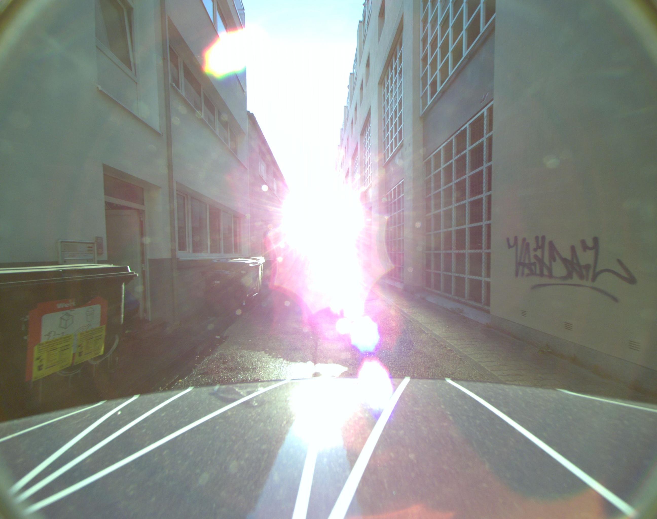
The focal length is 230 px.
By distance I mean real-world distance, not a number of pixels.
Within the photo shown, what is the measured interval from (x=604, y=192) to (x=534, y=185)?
2.93 feet

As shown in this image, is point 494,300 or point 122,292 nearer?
point 122,292

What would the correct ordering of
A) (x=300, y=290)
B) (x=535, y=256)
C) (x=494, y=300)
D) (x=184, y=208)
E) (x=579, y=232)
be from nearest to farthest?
1. (x=579, y=232)
2. (x=535, y=256)
3. (x=494, y=300)
4. (x=184, y=208)
5. (x=300, y=290)

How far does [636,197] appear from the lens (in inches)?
89.4

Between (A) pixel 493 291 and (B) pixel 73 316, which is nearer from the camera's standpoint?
(B) pixel 73 316

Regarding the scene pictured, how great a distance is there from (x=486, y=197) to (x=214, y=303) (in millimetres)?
6307

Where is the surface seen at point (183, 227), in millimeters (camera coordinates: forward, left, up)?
(5533, 3512, 837)

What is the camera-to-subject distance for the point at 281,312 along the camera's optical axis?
22.1 ft

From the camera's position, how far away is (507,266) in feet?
12.7

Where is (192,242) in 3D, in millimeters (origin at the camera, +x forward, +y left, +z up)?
(6242, 3724, 516)

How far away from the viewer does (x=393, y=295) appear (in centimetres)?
842

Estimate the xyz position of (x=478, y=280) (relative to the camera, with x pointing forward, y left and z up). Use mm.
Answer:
(5323, -3429, -418)

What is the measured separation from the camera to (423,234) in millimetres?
7726

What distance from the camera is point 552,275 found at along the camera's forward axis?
3.12 m

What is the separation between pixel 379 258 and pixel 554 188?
923 centimetres

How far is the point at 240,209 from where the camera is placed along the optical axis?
28.0 feet

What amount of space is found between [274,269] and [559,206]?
12.9 metres

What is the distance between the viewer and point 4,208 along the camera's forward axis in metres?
2.25

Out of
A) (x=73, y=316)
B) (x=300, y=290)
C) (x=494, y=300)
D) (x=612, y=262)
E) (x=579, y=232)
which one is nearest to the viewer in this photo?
(x=73, y=316)

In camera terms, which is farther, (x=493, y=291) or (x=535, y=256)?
(x=493, y=291)

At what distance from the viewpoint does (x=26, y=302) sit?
1774 millimetres

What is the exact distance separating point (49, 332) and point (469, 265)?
21.8 ft

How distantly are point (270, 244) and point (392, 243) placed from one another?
279 inches
